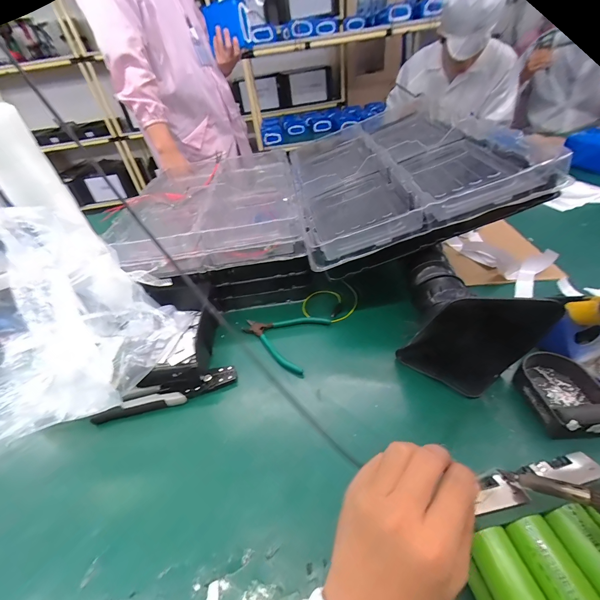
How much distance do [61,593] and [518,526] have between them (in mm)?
412

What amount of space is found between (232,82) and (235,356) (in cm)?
224.4

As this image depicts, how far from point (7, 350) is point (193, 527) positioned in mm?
353

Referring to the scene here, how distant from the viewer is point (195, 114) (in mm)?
1051

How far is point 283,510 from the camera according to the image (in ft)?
1.023

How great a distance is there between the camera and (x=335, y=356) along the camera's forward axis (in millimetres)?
476

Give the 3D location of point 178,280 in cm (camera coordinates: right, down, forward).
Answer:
(-21.5, -3.5, 52.6)

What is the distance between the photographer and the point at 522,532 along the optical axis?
0.230 meters

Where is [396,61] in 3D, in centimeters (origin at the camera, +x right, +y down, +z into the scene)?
(60.8, -150.4, 188.1)

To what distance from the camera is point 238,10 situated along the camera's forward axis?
0.918m

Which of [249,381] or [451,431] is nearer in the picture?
[451,431]

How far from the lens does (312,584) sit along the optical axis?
0.880 ft

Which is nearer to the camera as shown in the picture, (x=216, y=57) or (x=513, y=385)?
(x=513, y=385)

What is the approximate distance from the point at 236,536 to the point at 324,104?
2329 millimetres

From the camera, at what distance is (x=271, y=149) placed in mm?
1612

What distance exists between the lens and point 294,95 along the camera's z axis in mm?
2094

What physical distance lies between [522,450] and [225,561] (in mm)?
338

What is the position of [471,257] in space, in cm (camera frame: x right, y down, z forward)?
(35.5, -8.7, 61.6)

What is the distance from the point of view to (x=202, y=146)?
108.7 centimetres

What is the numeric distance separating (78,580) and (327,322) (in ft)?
1.358

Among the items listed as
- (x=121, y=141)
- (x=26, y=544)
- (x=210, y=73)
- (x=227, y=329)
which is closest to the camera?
(x=26, y=544)

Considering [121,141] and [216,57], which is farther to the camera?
[121,141]

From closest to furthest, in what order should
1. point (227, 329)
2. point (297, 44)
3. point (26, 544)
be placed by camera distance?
point (26, 544), point (227, 329), point (297, 44)
